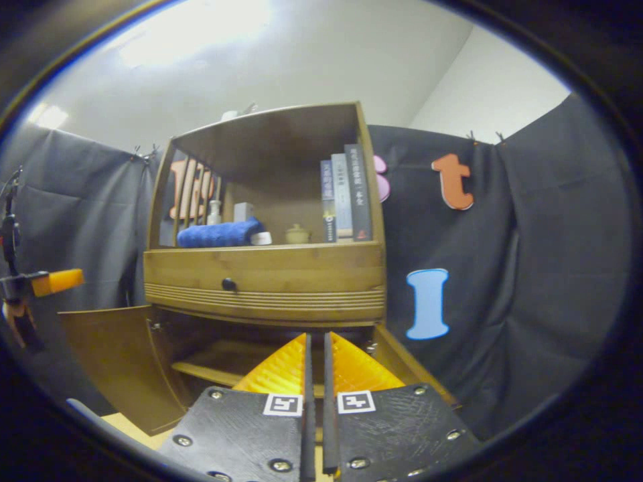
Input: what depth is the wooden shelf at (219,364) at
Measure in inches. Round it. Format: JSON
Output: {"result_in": 19}
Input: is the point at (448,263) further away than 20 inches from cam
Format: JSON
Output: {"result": true}
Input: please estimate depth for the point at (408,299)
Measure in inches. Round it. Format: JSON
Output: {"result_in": 30}
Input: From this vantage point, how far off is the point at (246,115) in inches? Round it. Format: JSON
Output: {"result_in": 19}
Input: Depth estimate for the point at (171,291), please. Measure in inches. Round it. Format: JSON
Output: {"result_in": 15}
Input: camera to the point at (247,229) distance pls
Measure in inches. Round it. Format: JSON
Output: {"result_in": 17}
